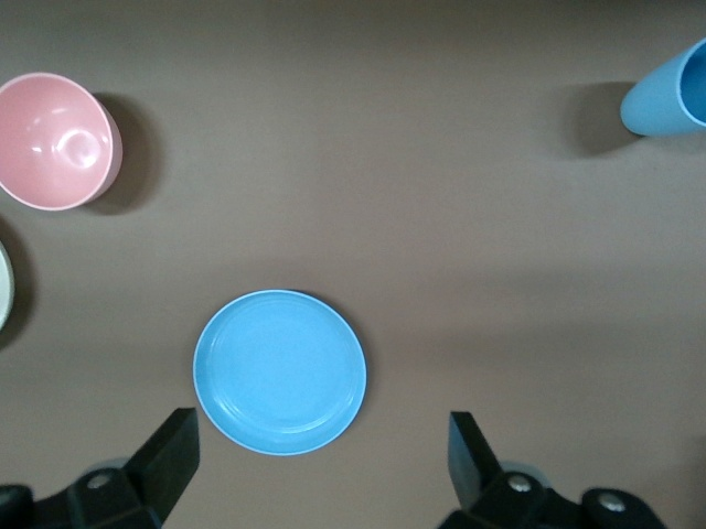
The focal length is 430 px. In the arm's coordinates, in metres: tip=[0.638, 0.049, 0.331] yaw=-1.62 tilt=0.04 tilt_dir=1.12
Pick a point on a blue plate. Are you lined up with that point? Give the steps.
Blue plate: pixel (281, 371)
Going straight down, the gripper lands at: (354, 289)
Gap right in the picture ≈ -0.088 m
Gap up in the picture ≈ -0.099 m
Picture right, in the arm's axes = (cos(yaw), sin(yaw)) = (cos(-1.62), sin(-1.62)) = (-0.049, -0.999)
Picture up, in the arm's axes = (-sin(yaw), cos(yaw)) = (0.999, -0.049)
Move = gap right · picture right + gap up · picture up = -0.088 · (-0.049, -0.999) + (-0.099) · (0.999, -0.049) = (-0.095, 0.093) m
New position = tip + move = (0.638, 0.049) + (-0.095, 0.093) = (0.543, 0.142) m
Distance to move = √((-0.095)² + 0.093²) = 0.133 m
Lined up (within 0.02 m)? 0.133 ≥ 0.02, so no
